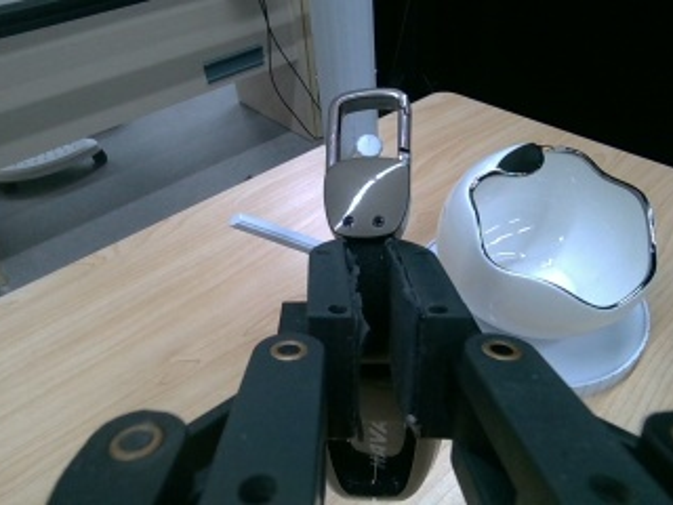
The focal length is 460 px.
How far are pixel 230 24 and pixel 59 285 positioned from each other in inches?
46.92

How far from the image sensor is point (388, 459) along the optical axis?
0.348ft

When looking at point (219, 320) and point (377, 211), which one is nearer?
point (377, 211)

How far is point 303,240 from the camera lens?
0.657 ft

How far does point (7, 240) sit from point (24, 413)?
4.655 feet

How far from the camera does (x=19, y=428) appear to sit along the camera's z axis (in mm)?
305

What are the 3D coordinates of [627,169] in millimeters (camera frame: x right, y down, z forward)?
(301, -86, 479)

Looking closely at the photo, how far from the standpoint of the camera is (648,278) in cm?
27.2

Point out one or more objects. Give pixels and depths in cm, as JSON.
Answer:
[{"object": "metal key fob", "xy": [366, 198], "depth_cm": 10.9}]

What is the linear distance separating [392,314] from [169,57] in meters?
1.42

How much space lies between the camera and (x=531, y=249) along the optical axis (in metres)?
0.35

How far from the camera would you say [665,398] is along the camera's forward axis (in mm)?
294

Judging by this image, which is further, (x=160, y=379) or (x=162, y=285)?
(x=162, y=285)

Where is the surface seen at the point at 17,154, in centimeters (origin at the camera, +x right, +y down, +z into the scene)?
(-85.2, -26.2, 118.5)

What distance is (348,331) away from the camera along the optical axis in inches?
3.13

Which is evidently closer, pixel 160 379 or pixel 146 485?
pixel 146 485

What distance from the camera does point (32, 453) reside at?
0.955 feet

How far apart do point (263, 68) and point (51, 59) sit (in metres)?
0.62
